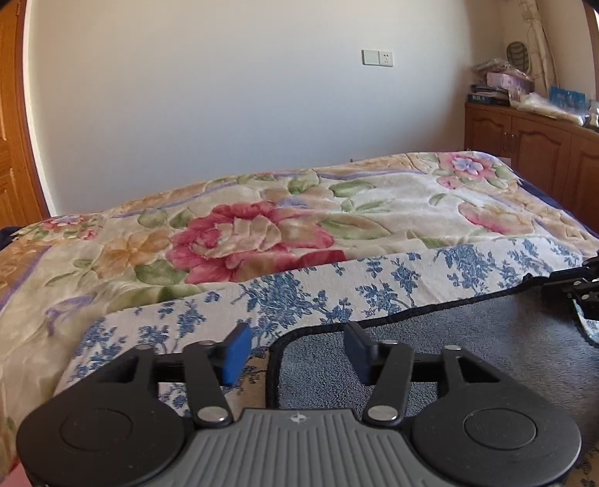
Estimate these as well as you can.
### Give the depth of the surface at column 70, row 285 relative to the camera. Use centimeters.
Somewhere near 34.8 centimeters.

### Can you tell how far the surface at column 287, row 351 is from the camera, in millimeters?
Depth: 203 millimeters.

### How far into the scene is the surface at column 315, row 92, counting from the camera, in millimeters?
The camera is 1253 millimeters from the surface at column 315, row 92.

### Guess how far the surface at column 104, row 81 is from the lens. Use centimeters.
100.6 centimeters or so.

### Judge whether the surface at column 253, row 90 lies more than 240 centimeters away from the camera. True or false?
False

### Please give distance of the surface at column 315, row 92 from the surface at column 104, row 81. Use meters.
Looks like 1.063 meters.

